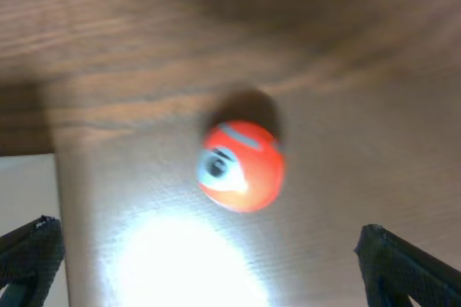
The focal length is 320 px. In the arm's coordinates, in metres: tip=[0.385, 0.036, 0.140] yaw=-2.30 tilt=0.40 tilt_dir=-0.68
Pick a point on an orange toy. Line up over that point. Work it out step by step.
Orange toy: at (242, 162)
Going straight down, the gripper lands at: (212, 182)
Error right in the picture ≈ 0.018 m
Error up in the picture ≈ 0.013 m
Picture right, in the arm's axes = (cos(yaw), sin(yaw)) = (cos(-2.30), sin(-2.30)) = (-0.666, -0.746)
Picture up, in the arm's axes = (-sin(yaw), cos(yaw)) = (0.746, -0.666)
Move = error right * picture right + error up * picture up = 0.018 * (-0.666, -0.746) + 0.013 * (0.746, -0.666) = (-0.002, -0.022) m
New position = tip + move = (0.385, 0.036) + (-0.002, -0.022) = (0.383, 0.014) m
Length of the move = sqrt((-0.002)^2 + (-0.022)^2) = 0.022 m
Lined up before the move (within 0.02 m)? 0.022 >= 0.02, so no
